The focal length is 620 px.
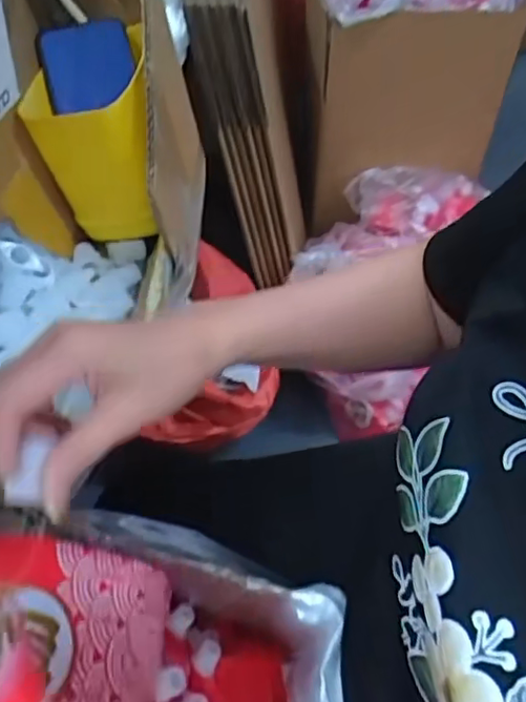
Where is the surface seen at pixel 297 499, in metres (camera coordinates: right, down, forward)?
(0.036, 0.149, 0.646)

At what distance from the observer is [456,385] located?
11.45 inches

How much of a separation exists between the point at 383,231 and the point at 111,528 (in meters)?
0.950

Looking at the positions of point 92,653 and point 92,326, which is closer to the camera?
point 92,326

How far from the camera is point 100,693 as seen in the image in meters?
0.380

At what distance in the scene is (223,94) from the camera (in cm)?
84.5

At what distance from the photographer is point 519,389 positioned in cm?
27.3

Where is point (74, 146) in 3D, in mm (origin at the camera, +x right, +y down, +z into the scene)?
(-148, -161, 479)

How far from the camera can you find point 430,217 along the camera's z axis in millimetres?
1259

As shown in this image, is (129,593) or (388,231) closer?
(129,593)

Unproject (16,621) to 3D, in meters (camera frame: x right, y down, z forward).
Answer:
(-0.135, 0.147, 0.359)

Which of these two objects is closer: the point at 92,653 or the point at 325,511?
the point at 92,653

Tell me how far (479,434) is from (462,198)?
3.686ft

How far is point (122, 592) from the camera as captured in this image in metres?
0.418

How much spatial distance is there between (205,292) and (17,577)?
78.4 cm

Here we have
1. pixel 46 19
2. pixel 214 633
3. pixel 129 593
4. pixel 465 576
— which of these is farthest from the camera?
pixel 214 633

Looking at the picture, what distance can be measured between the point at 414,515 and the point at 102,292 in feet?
1.079

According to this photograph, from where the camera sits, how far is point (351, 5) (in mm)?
1055

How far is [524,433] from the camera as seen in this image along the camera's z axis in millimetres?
267

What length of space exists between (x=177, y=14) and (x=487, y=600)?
0.764m

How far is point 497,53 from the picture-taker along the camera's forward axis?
45.74 inches

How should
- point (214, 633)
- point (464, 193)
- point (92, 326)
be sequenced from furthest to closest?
point (464, 193) > point (214, 633) > point (92, 326)

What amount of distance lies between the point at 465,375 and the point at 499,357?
1.7cm
